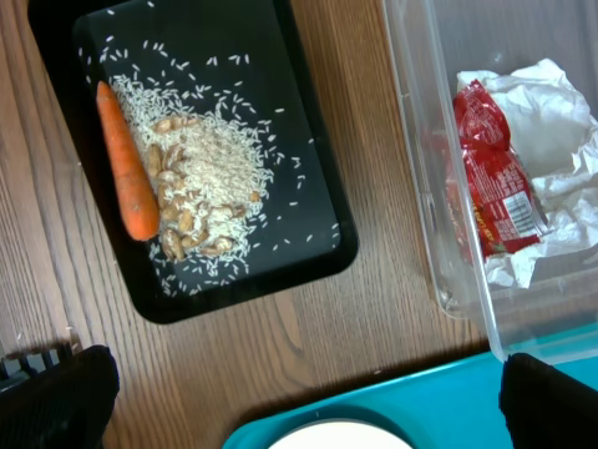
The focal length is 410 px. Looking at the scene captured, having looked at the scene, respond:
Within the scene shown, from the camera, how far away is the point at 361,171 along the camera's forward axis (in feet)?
1.16

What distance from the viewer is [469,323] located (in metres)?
0.37

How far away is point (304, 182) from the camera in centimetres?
35.2

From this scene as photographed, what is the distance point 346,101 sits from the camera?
1.131 ft

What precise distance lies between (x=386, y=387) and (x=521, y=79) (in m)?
0.29

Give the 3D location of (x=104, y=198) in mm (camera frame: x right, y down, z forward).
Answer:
(-156, -20, 328)

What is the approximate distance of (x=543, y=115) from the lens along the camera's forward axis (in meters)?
0.30

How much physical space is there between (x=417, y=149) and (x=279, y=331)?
20.3 cm

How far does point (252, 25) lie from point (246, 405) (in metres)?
0.34

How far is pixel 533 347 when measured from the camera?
35.3 cm

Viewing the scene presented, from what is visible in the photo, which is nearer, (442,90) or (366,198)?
(442,90)

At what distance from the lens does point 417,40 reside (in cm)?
32.8

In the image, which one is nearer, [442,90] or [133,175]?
[442,90]

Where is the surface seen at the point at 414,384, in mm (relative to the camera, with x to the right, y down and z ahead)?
(108, 150, 374)

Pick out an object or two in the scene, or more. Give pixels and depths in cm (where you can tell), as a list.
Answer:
- red wrapper [496,187]: 31.0 cm
- orange carrot [125,164]: 32.8 cm
- clear tub [409,125]

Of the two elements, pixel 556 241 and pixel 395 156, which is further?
pixel 395 156

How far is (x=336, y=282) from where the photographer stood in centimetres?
36.3

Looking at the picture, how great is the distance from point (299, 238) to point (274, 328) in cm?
8.5
